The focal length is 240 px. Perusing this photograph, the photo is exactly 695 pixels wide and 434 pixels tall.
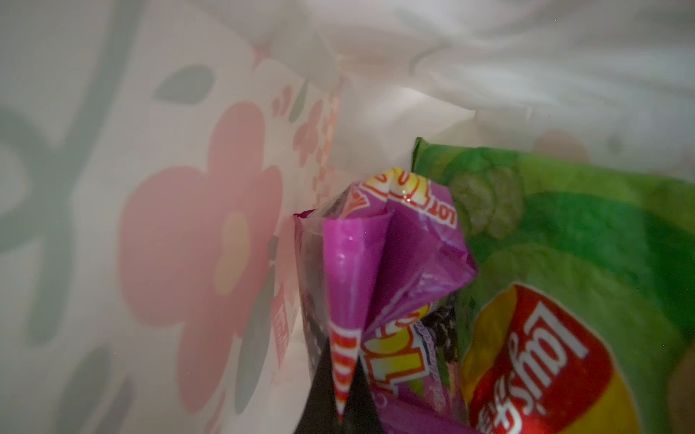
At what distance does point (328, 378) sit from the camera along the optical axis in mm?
73

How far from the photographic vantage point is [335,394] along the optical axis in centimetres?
6.7

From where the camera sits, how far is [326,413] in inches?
2.44

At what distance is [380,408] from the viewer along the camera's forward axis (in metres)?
0.090

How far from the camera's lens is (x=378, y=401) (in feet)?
0.302

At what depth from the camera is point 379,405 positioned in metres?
0.091

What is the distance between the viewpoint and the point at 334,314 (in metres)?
0.068
